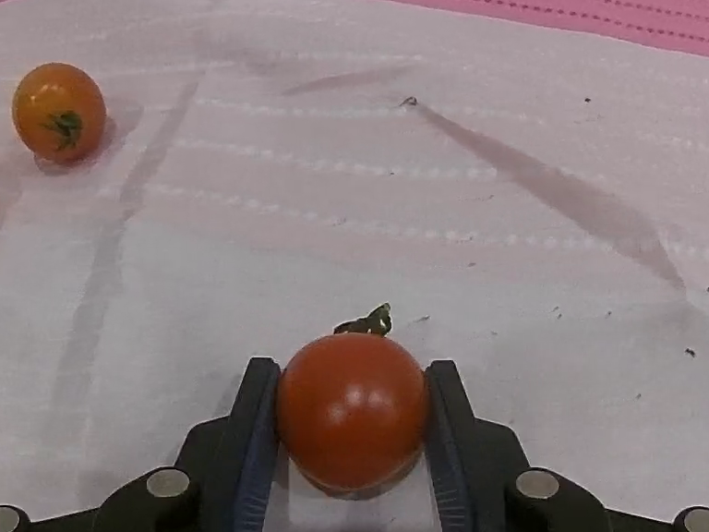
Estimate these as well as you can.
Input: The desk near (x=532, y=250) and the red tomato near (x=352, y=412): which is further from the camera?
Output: the desk
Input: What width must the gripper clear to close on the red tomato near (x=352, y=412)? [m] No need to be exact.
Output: 0.03m
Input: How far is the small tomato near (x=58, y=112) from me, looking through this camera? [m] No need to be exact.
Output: 0.15m
